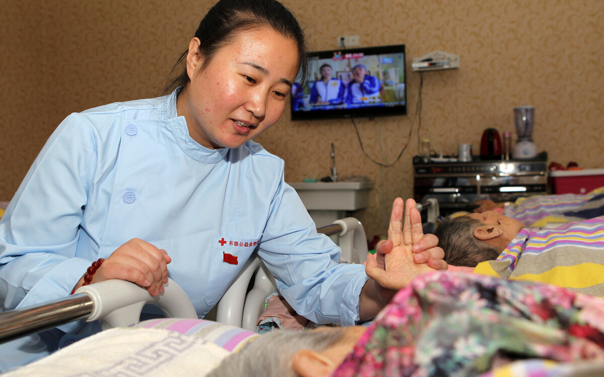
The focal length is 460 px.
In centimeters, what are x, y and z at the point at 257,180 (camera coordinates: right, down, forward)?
(-12, -2, 126)

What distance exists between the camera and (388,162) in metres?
4.53

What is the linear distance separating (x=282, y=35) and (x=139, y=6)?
4.67 meters

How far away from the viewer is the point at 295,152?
480cm

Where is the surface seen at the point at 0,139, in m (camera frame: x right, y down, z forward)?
(-3.07, -0.49, 4.64)

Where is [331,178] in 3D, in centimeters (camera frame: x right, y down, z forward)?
(29, -10, 442)

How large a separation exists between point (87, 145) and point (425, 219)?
3.17 metres

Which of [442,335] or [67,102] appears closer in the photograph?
[442,335]

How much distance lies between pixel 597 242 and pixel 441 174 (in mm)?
2545

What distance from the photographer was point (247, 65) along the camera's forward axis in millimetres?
1053

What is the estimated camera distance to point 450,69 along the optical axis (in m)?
4.28

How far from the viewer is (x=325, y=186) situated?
163 inches

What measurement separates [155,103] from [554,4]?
4125 millimetres

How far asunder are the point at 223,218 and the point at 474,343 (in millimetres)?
900

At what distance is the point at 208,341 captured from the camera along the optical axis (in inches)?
22.2

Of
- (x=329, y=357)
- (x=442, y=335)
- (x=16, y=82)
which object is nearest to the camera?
(x=442, y=335)

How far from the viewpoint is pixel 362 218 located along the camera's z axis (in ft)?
15.1

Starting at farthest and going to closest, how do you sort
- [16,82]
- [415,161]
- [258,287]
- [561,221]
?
[16,82]
[415,161]
[561,221]
[258,287]

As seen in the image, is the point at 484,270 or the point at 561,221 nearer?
the point at 484,270

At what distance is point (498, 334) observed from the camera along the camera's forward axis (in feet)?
1.12

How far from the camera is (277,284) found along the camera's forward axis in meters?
1.28

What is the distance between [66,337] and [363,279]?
656mm

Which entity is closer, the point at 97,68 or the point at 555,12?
the point at 555,12
